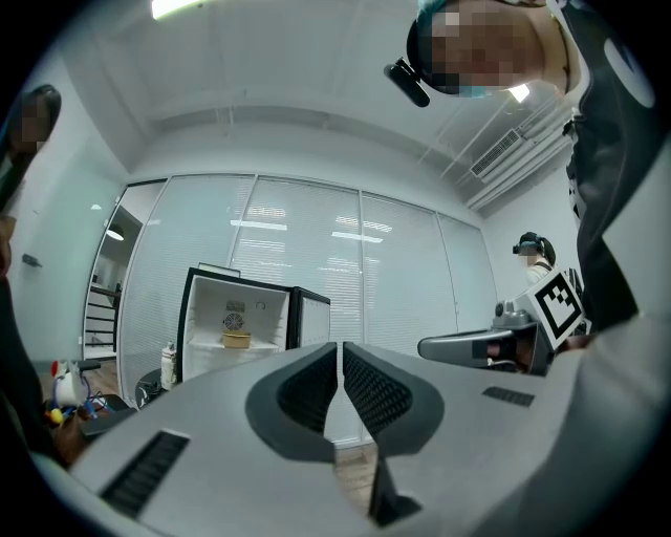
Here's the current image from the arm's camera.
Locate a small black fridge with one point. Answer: (241,325)
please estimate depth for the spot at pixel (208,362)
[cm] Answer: ~53.1 centimetres
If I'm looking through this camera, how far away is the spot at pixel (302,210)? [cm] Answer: ~137.7 centimetres
